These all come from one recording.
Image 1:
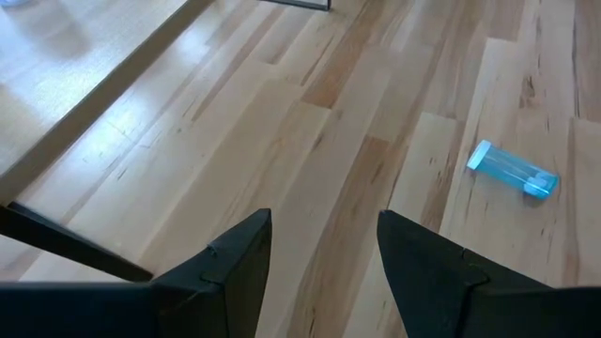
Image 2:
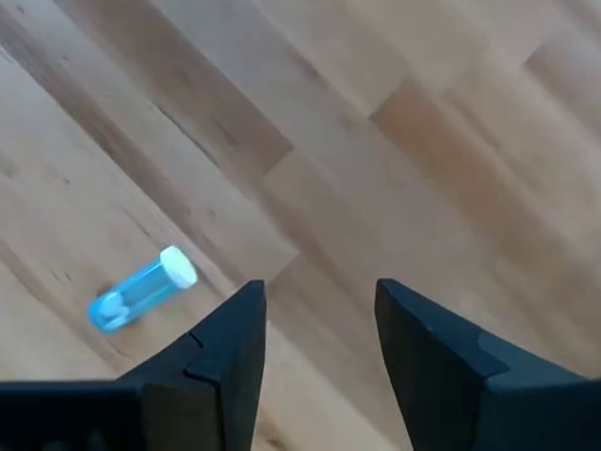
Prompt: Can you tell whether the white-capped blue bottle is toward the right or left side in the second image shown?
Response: left

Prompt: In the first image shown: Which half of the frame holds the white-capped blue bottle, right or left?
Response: right

